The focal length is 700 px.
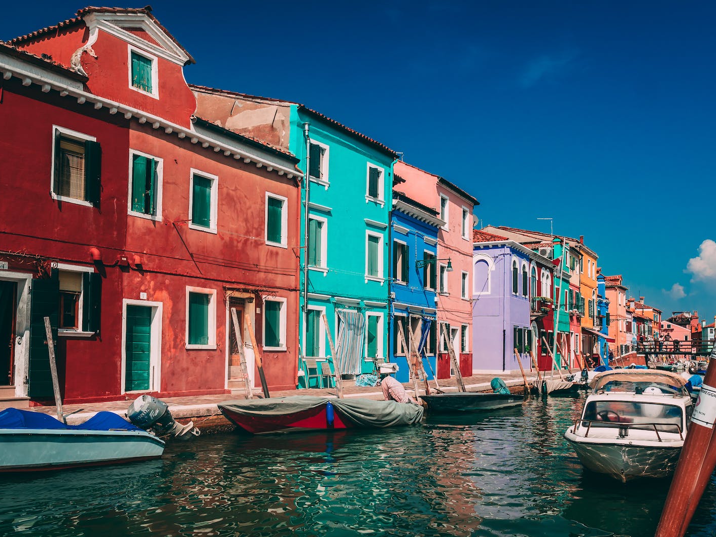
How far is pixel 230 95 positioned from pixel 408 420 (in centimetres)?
1246

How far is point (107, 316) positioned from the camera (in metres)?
16.0

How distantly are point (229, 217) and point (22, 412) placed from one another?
9.50 meters

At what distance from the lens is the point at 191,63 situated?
1850cm

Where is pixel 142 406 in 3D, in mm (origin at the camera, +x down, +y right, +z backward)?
(2576, -4019, -12992)

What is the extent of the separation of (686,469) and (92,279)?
44.1ft

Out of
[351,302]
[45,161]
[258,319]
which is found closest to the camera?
[45,161]

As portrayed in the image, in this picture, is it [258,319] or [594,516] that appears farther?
[258,319]

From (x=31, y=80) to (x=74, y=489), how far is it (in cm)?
874

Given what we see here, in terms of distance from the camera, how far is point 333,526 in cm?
859

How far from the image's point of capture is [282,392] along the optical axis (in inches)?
800

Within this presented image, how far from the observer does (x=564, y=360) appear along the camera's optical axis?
135ft

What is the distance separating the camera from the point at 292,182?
73.3 ft

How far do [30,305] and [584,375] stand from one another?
29020 millimetres

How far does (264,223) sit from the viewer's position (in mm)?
21115

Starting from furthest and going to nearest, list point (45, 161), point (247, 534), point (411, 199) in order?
point (411, 199) > point (45, 161) > point (247, 534)

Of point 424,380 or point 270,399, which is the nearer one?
point 270,399

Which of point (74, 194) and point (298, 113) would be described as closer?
point (74, 194)

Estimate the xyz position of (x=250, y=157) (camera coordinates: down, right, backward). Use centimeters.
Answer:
(-320, -309, -2019)

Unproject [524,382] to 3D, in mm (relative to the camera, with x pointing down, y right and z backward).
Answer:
(4904, 7179, -30386)

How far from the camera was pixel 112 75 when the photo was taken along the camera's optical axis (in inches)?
645

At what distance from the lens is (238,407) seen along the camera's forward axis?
14.8m

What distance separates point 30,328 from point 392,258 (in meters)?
16.1
